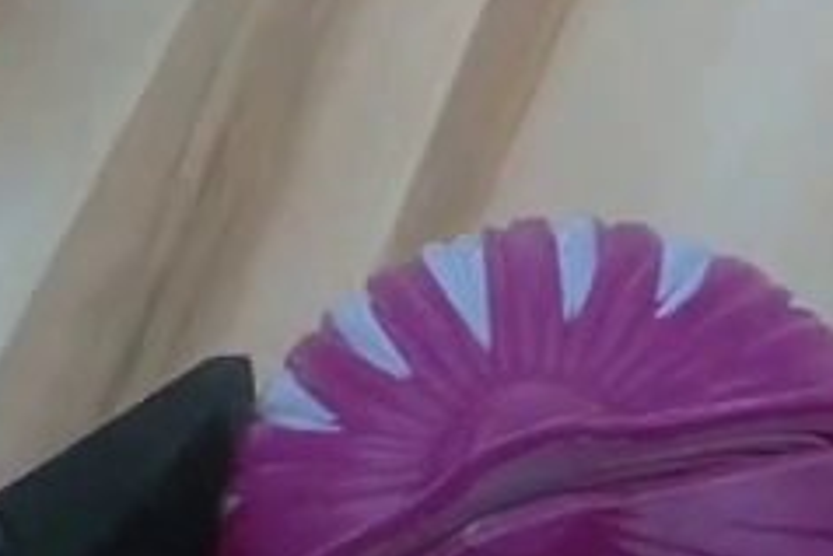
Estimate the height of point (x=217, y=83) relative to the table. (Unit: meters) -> 0.000m.
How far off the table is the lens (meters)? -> 0.129m.
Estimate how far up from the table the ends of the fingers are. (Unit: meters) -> 0.024m.
